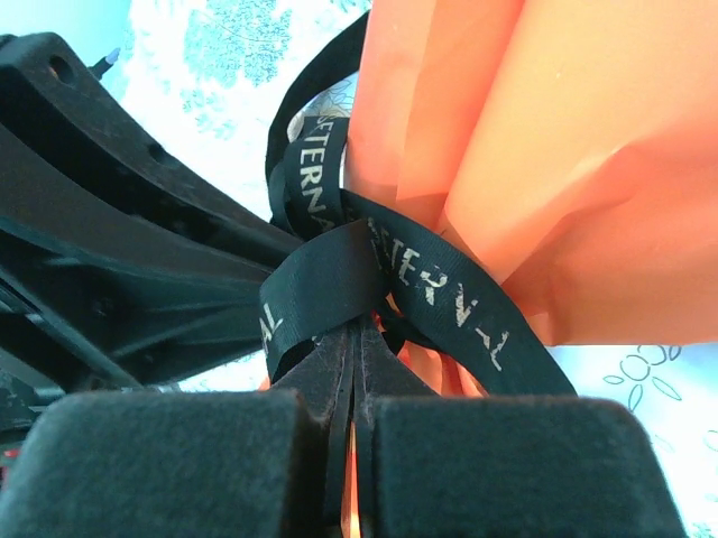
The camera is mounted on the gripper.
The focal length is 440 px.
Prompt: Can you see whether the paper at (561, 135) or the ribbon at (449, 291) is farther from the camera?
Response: The ribbon.

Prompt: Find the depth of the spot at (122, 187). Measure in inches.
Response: About 5.2 inches.

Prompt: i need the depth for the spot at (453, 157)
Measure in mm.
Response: About 137 millimetres.

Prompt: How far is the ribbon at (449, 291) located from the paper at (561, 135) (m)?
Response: About 0.050 metres.

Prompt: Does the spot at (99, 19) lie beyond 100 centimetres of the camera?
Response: No.

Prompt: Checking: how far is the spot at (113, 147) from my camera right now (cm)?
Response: About 12.5 centimetres.

